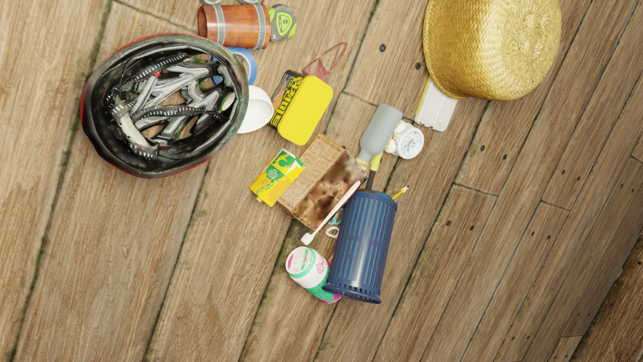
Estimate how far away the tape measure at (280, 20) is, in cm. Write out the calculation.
Opposite edges: (280, 3), (280, 40)
Physical size across the line of sight: about 7.0 cm
Size in pixels = 40 - 3 = 37 px
Focal length: about 460 px
Distance from the camera = focal length * physical size / size in pixels = 460 * 7.0 / 37 = 87.0 cm
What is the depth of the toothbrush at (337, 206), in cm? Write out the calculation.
Opposite edges: (361, 182), (302, 243)
Physical size across the line of sight: about 18.1 cm
Size in pixels = sqrt((361 - 302)^2 + (243 - 182)^2) = 85 px
Distance from the camera = focal length * physical size / size in pixels = 460 * 18.1 / 85 = 98.0 cm
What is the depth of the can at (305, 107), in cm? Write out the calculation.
Opposite edges: (316, 76), (282, 137)
Physical size across the line of sight: about 14.1 cm
Size in pixels = sqrt((316 - 282)^2 + (137 - 76)^2) = 70 px
Distance from the camera = focal length * physical size / size in pixels = 460 * 14.1 / 70 = 92.7 cm
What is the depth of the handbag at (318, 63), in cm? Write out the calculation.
Opposite edges: (345, 42), (320, 79)
Physical size across the line of sight: about 9.6 cm
Size in pixels = sqrt((345 - 320)^2 + (79 - 42)^2) = 45 px
Distance from the camera = focal length * physical size / size in pixels = 460 * 9.6 / 45 = 98.1 cm
